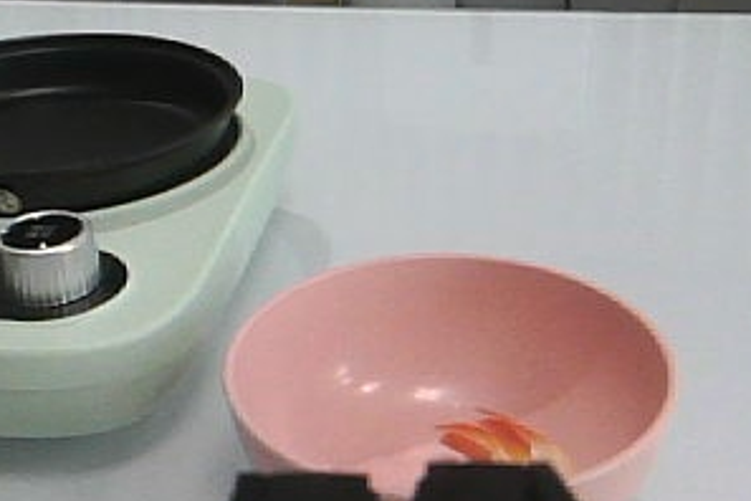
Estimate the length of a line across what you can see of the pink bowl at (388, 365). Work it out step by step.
Real span ≈ 12.9 cm
Edge pixels: (230, 409), (674, 377)
Span in the image = √((674 - 230)² + (409 - 377)²) = 445 px
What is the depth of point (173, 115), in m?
0.557
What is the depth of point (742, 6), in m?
1.198
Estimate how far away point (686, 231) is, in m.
0.575
